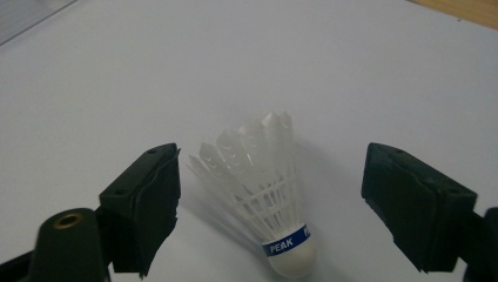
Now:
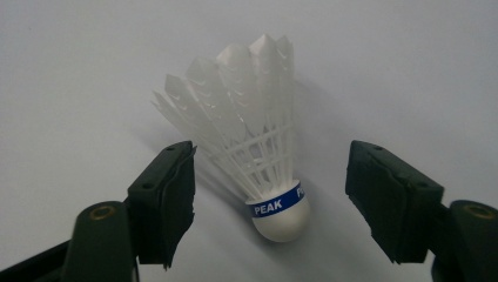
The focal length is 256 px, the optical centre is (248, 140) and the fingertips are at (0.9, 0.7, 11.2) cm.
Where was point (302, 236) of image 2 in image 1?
[311, 274]
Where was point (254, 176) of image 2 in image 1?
[267, 221]
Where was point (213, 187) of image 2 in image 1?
[231, 234]
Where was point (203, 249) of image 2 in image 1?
out of view
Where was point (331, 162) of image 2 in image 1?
[331, 208]
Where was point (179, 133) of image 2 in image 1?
[207, 194]
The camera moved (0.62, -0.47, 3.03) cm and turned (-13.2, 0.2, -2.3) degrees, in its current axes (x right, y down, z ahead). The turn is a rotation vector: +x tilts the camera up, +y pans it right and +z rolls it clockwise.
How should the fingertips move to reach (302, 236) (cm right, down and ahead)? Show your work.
In image 1: (311, 274)
Lens distortion: small
Corrected for the turn = (311, 274) rotated by (13.2, -0.2, 2.3) degrees = (301, 208)
Shift in y = 208 − 236 = -28 px
Pixels from centre = 208 − 140 = 68 px
Depth = (focal length × move down − pixels from centre × move ahead) ÷ shift = (256 × (-0.47) − 68 × 3.03) ÷ (-28) = (-120.32 − 206.04) ÷ (-28) = -326.36 ÷ (-28) = 11.7 cm
Right of the camera = (x − centre x) × depth ÷ focal length = (302 − 248) × 11.7 ÷ 256 = 2.5 cm
Down from the camera = (y − centre y) × depth ÷ focal length = (236 − 140) × 11.7 ÷ 256 = 4.4 cm
Offset = (right, down, depth) − fingertips = (2.5, 4.4, 11.7) − (0.9, 0.7, 11.2) = (1.6, 3.7, 0.5) cm
Between the fingers? no
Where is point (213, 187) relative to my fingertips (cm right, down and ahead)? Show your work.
In image 1: (231, 234)
Lens distortion: small
Corrected for the turn = (231, 234) rotated by (13.2, -0.2, 2.3) degrees = (229, 171)
Shift in x = 229 − 213 = 16 px
Pixels from centre = 229 − 248 = -19 px
Depth = (focal length × move right − pixels from centre × move ahead) ÷ shift = (256 × 0.62 − (-19) × 3.03) ÷ 16 = (158.72 − (-57.57)) ÷ 16 = 216.29 ÷ 16 = 13.5 cm
Right of the camera = (x − centre x) × depth ÷ focal length = (213 − 248) × 13.5 ÷ 256 = -1.8 cm
Down from the camera = (y − centre y) × depth ÷ focal length = (187 − 140) × 13.5 ÷ 256 = 2.5 cm
Offset = (right, down, depth) − fingertips = (-1.8, 2.5, 13.5) − (0.9, 0.7, 11.2) = (-2.7, 1.8, 2.3) cm
Between the fingers? no
